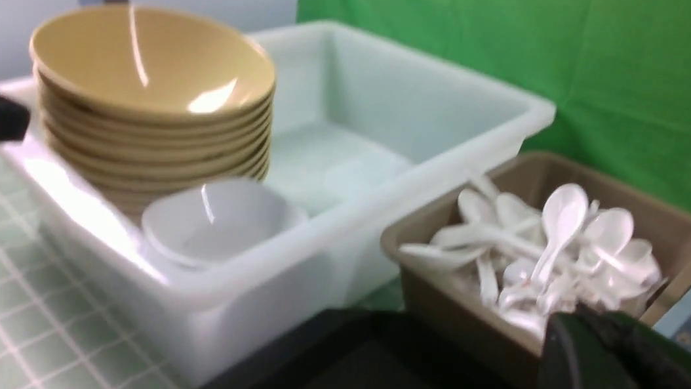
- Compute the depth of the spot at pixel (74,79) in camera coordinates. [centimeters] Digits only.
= 55.2
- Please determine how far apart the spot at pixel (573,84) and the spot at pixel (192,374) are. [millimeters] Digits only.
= 521
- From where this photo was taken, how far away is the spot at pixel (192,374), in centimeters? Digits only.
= 48.1
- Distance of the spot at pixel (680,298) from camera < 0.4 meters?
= no
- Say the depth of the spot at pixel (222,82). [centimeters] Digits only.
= 64.0
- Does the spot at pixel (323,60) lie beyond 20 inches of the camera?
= yes
